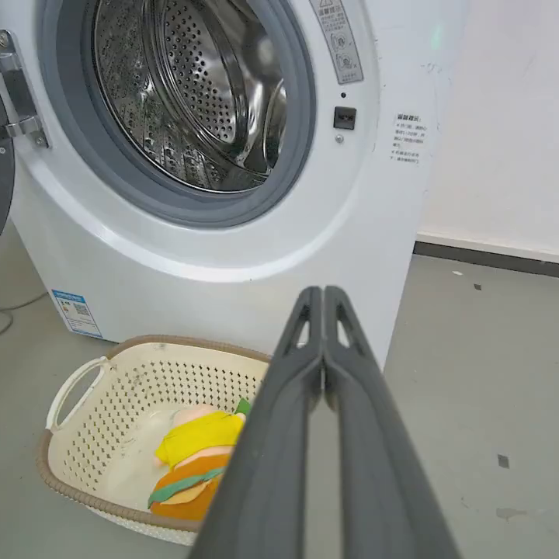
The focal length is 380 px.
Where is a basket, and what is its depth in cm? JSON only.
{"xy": [167, 373], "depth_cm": 61.8}
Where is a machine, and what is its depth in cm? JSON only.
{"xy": [195, 137], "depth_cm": 79.0}
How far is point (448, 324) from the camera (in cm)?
85.1
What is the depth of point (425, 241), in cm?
100.9
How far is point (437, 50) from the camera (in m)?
0.33
